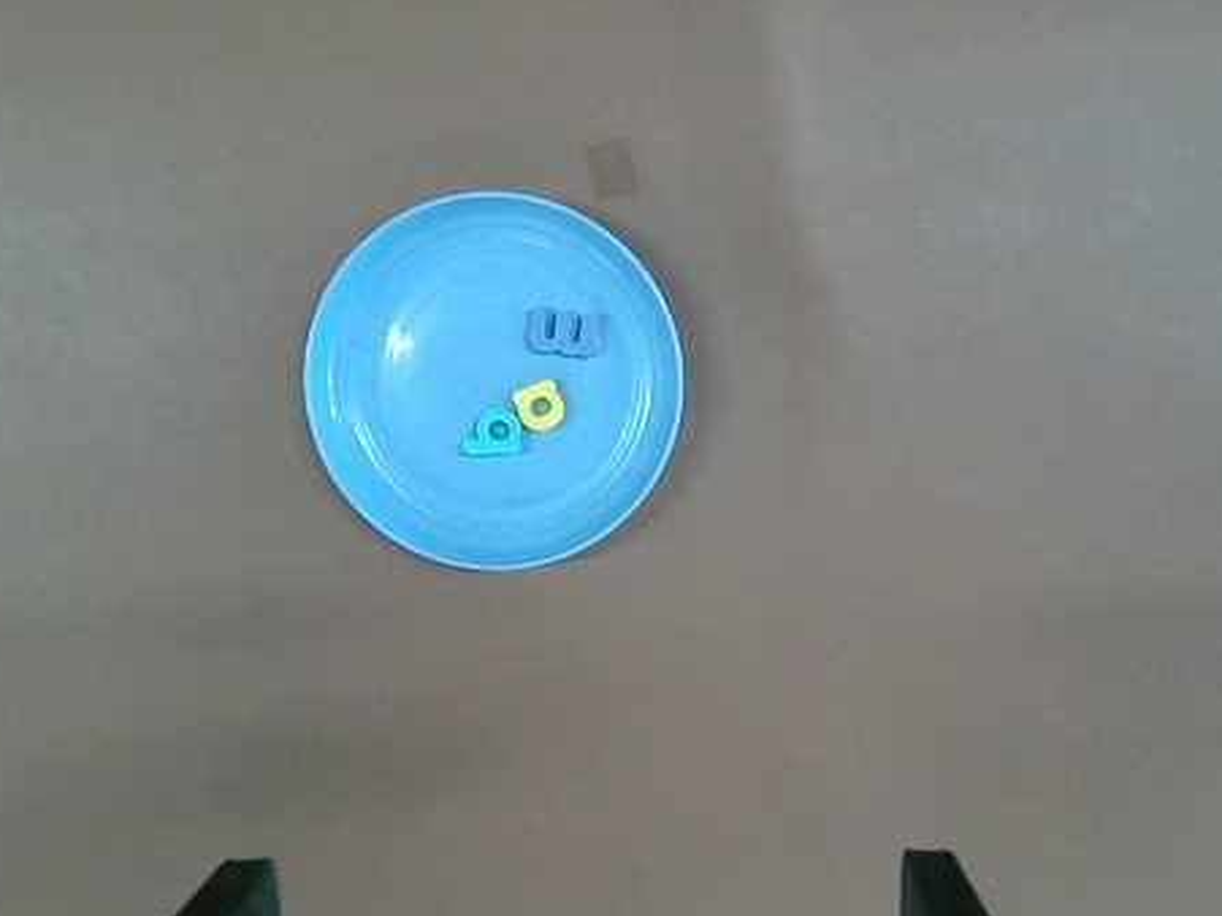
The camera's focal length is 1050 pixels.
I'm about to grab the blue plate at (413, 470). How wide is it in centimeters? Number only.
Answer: 20.0
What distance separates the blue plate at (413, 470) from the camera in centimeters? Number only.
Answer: 57.2
